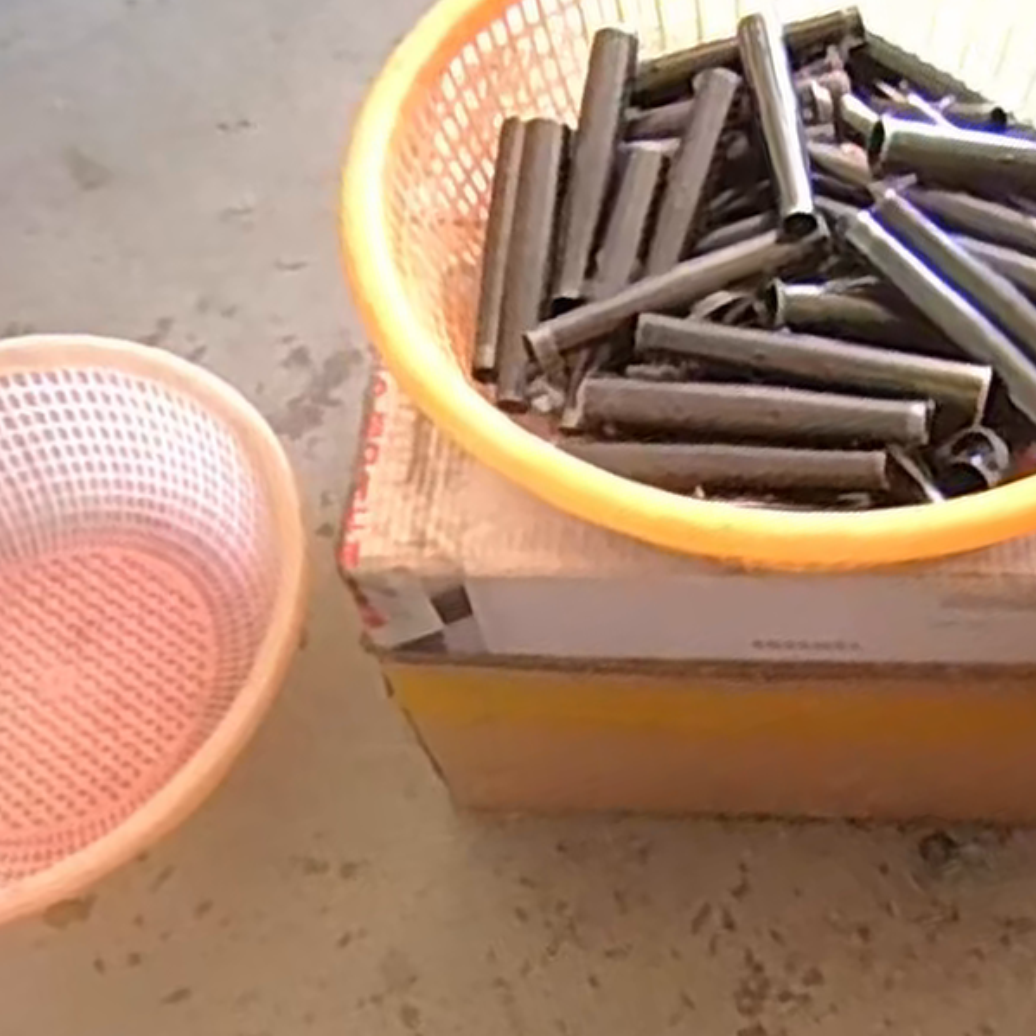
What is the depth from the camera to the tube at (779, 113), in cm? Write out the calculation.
Edges: (754, 13), (805, 236)
Real size across the view ≈ 10.9 cm
Apparent size = √((805 − 754)² + (236 − 13)²) = 229 px
Focal length ≈ 1360 px
Distance = focal length × real size / apparent size = 1360 × 10.9 / 229 = 64.7 cm
